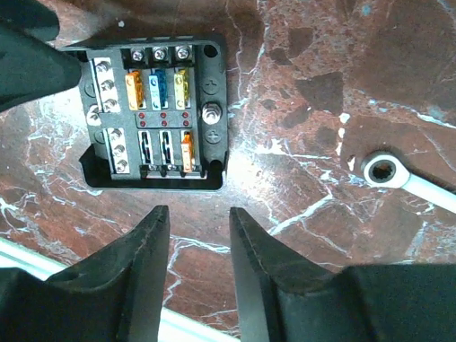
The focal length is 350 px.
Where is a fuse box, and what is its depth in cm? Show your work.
Location: (154, 92)
Endpoints: (144, 39), (150, 187)
Apparent size = sqrt((150 - 144)^2 + (187 - 39)^2) = 148 px
True size ≈ 8.5 cm
Distance from the camera = focal length * true size / apparent size = 350 * 8.5 / 148 = 20.1 cm
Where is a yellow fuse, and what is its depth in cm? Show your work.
Location: (134, 85)
Endpoints: (132, 72), (138, 108)
Apparent size = sqrt((138 - 132)^2 + (108 - 72)^2) = 36 px
True size ≈ 1.9 cm
Distance from the camera = focal length * true size / apparent size = 350 * 1.9 / 36 = 18.5 cm
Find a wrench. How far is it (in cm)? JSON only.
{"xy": [383, 170], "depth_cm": 21.5}
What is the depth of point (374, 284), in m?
0.033
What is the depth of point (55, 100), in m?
0.227
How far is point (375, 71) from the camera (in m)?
0.192
